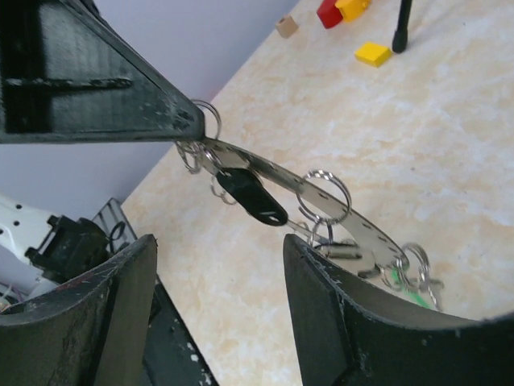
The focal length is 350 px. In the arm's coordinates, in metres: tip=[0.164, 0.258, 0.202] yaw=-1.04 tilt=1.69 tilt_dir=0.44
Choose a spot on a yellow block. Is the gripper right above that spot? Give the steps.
Yellow block: at (373, 53)
Going straight down, the gripper lands at: (384, 381)
Gap right in the image ≈ 0.129 m (as if seen from straight overhead; perspective puts the point's pixel left of the landing spot)
Gap up in the image ≈ 0.379 m
Image right, in the arm's axes = (cos(yaw), sin(yaw)) = (cos(-1.04), sin(-1.04)) = (0.506, -0.862)
Image up, in the arm's axes = (-sin(yaw), cos(yaw)) = (0.862, 0.506)
Move = gap right × image right + gap up × image up = 0.129 × (0.506, -0.862) + 0.379 × (0.862, 0.506) = (0.392, 0.081) m
Goal = tip + move = (0.164, 0.258) + (0.392, 0.081) = (0.556, 0.339) m
Distance to move = √(0.392² + 0.081²) = 0.400 m
Lined up (within 0.02 m)? 0.400 ≥ 0.02, so no
